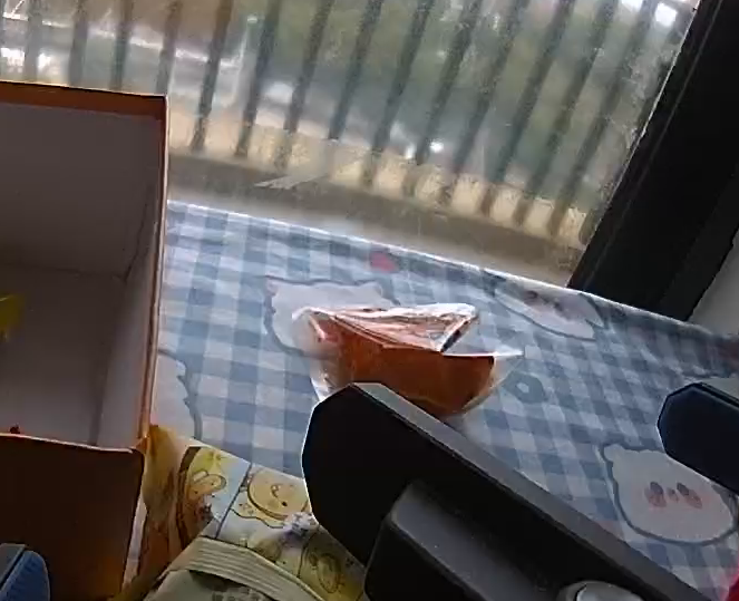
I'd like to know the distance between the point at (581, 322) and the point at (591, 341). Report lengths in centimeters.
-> 2.3 centimeters
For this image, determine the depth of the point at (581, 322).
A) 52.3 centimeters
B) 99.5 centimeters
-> A
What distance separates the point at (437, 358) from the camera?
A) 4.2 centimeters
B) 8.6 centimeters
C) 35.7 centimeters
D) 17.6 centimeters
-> C
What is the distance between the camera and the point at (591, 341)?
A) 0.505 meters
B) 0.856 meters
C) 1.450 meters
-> A
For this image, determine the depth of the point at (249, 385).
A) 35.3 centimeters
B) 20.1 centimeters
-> A
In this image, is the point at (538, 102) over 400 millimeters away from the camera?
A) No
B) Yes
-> B
